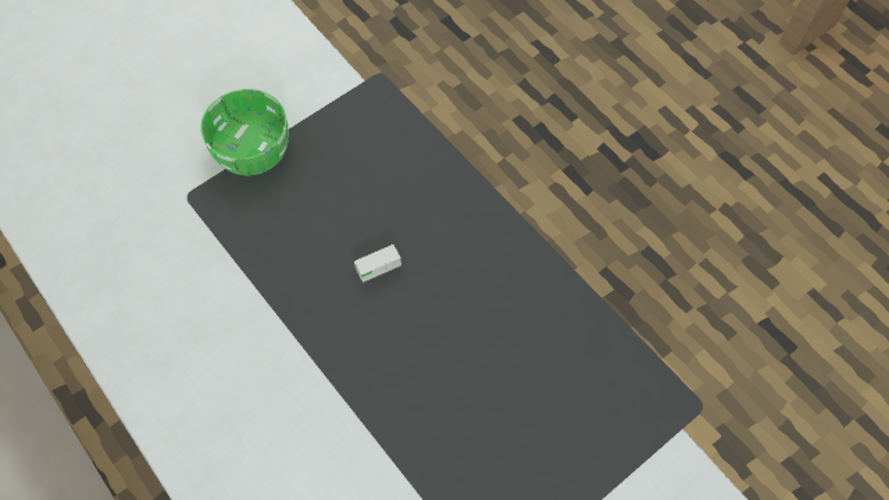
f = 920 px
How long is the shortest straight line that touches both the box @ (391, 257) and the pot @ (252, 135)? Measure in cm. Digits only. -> 18.2
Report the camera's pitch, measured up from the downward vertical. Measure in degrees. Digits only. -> 27
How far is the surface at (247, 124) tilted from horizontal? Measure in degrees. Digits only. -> 0
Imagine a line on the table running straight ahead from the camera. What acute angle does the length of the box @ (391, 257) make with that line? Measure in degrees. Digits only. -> 63
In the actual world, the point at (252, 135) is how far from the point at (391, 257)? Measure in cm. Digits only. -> 26.9
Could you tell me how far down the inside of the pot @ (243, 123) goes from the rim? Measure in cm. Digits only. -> 4.1
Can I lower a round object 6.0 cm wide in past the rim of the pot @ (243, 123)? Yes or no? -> yes
